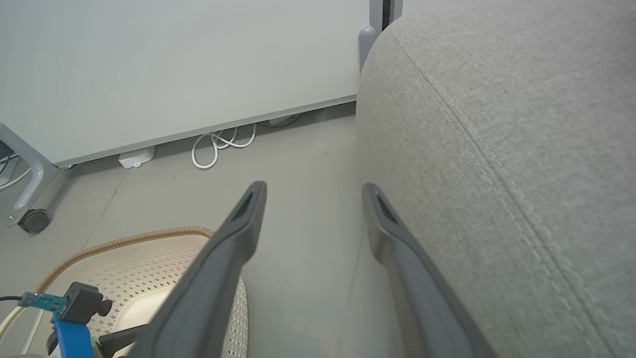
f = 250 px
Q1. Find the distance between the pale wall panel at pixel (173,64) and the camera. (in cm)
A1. 52.5 cm

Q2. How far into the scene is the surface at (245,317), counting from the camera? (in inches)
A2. 13.8 in

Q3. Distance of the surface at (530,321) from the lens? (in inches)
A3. 3.6 in

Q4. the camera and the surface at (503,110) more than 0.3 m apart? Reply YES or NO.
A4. NO

